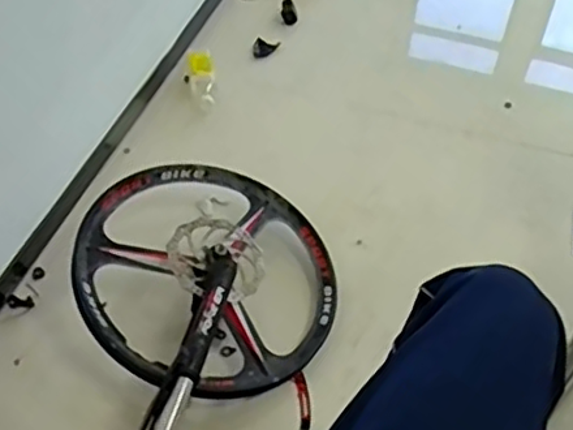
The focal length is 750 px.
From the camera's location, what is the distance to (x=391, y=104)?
1.61m

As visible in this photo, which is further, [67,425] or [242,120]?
[242,120]

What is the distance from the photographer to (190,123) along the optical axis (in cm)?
150.2

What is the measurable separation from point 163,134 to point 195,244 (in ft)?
1.31

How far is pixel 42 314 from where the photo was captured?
1186 millimetres

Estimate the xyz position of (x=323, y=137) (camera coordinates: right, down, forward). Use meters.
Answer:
(0.075, -0.156, 1.495)

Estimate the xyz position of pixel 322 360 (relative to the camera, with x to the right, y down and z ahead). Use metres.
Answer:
(0.055, 0.223, 1.145)

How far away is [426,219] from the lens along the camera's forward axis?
1.35 m

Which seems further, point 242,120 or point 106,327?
point 242,120

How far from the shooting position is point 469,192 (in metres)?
1.42

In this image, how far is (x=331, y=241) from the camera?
4.214 feet

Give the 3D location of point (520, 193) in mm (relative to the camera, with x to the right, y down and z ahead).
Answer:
(453, -42, 1428)

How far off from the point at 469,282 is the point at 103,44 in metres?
1.03

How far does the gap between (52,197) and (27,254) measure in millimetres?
111

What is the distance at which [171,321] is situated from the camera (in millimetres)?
1241

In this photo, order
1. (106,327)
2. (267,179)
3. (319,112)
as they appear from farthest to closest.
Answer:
(319,112)
(267,179)
(106,327)

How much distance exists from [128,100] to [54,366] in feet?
1.89

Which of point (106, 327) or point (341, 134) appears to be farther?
point (341, 134)

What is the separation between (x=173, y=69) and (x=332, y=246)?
591mm

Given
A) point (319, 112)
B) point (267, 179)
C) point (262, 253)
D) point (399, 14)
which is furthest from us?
point (399, 14)

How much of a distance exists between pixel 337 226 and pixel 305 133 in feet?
0.88

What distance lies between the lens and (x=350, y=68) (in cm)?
169.1

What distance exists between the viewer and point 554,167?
58.73 inches
